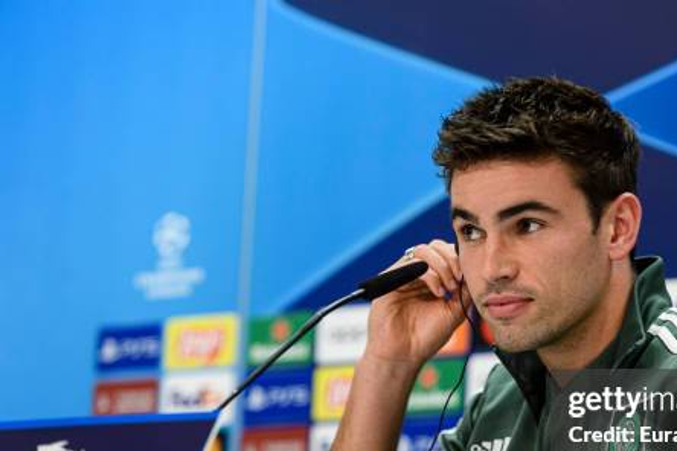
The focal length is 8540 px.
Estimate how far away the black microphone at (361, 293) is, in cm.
683.0
